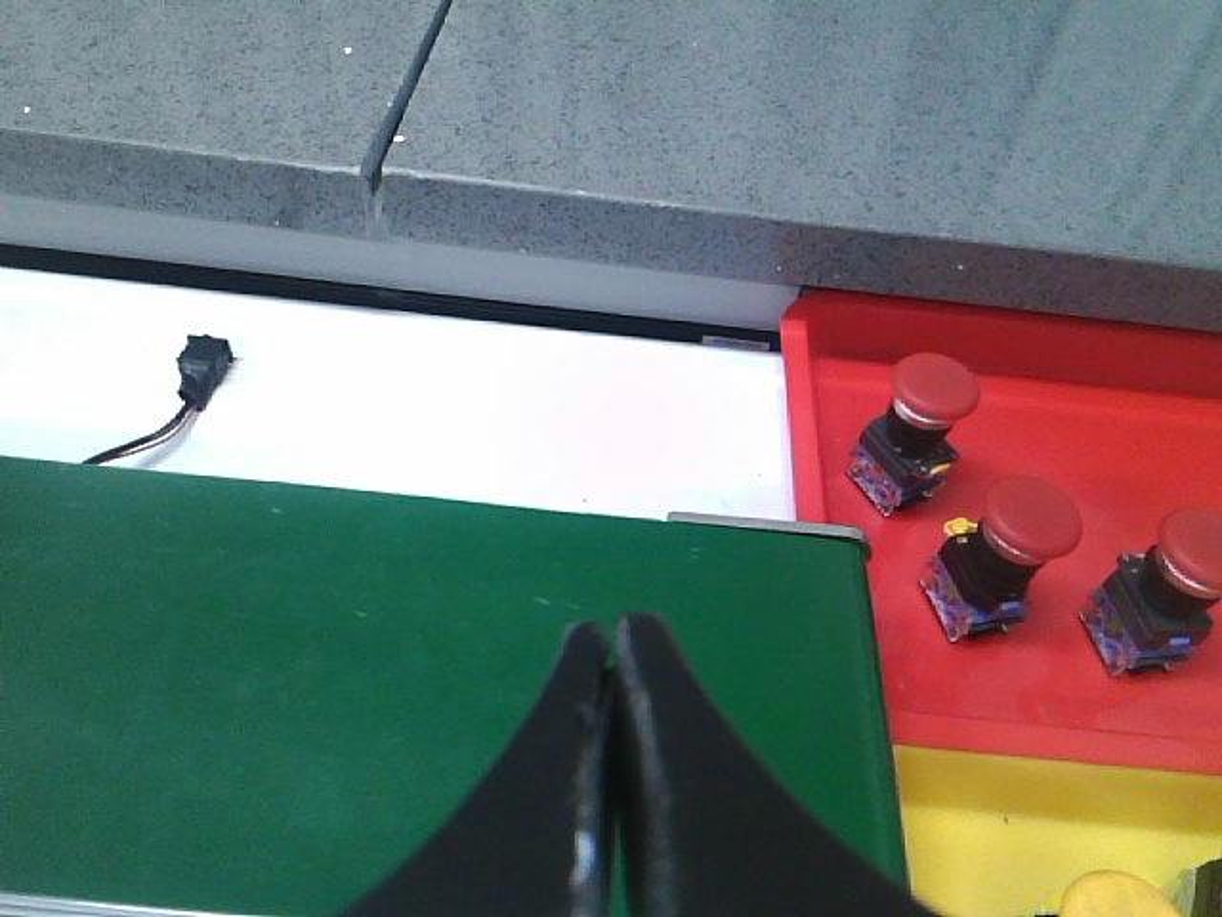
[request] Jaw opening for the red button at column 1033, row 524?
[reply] 1.4in
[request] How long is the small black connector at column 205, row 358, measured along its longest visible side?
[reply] 1.4in
